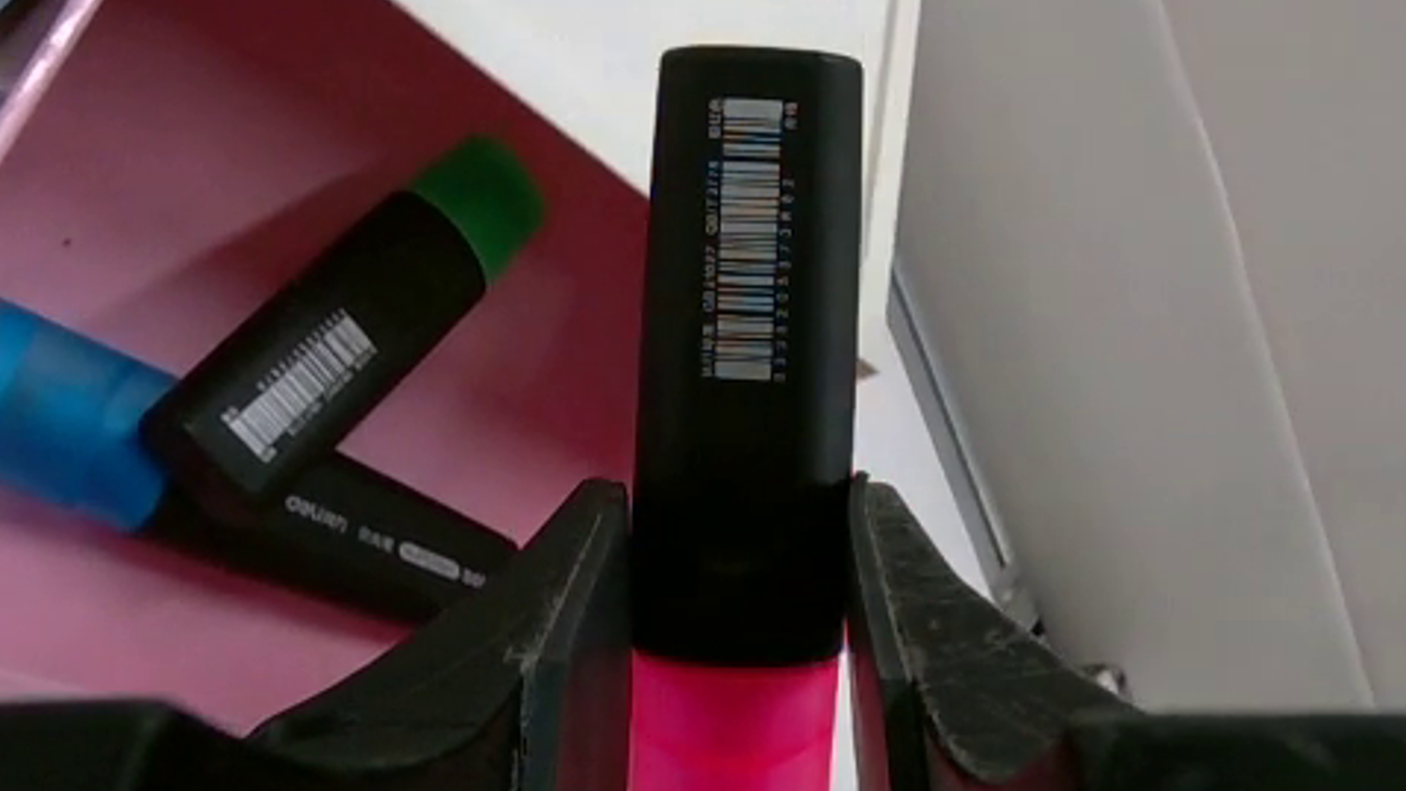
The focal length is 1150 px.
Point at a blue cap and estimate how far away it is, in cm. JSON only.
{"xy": [36, 407], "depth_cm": 17.0}
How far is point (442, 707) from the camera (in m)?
0.08
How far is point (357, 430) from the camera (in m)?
0.23
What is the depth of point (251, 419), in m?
0.18
